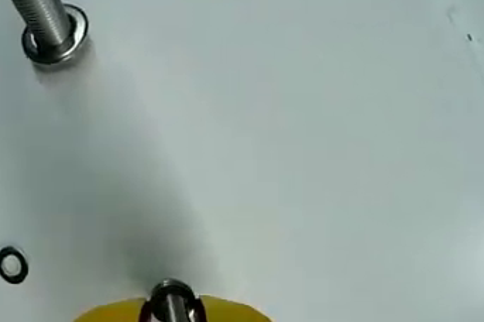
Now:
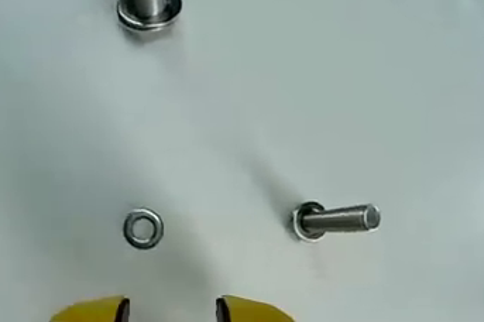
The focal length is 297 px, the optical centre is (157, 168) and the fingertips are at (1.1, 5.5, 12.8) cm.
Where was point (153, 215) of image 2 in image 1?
[20, 251]
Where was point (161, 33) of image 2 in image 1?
[66, 65]
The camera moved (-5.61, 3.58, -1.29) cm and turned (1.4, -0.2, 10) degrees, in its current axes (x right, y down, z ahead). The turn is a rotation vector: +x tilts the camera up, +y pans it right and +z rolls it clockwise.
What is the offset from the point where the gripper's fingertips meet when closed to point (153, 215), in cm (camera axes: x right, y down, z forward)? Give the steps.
Match in image 1: (20, 251)
Lens distortion: too large to triangulate
Depth ≈ 14.4 cm
Right of the camera = (x − centre x) × depth ÷ focal length = (153 − 157) × 14.4 ÷ 297 = -0.2 cm
Down from the camera = (y − centre y) × depth ÷ focal length = (215 − 168) × 14.4 ÷ 297 = 2.3 cm
From the fingertips = (right, down, depth) − fingertips = (-0.2, 2.3, 14.4) − (1.1, 5.5, 12.8) = (-1.3, -3.2, 1.6) cm
Between the fingers? no
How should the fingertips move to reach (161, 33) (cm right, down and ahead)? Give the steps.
Match in image 1: (66, 65)
Lens distortion: large, but it has little effect on this depth
With the camera's turn undone = (66, 65) rotated by (-1.4, 0.2, -10) degrees = (52, 90)
Shift in x = 52 − 161 = -109 px
Pixels from centre = 52 − 157 = -105 px
Depth = (focal length × move right − pixels from centre × move ahead) ÷ shift = (297 × (-5.61) − (-105) × (-1.29)) ÷ (-109) = (-1666.17 − 135.45) ÷ (-109) = -1801.62 ÷ (-109) = 16.5 cm
Right of the camera ≈ 0.2 cm
Down from the camera ≈ -8.1 cm
From the fingertips = (right, down, depth) − fingertips = (0.2, -8.1, 16.5) − (1.1, 5.5, 12.8) = (-0.9, -13.6, 3.7) cm
Between the fingers? no
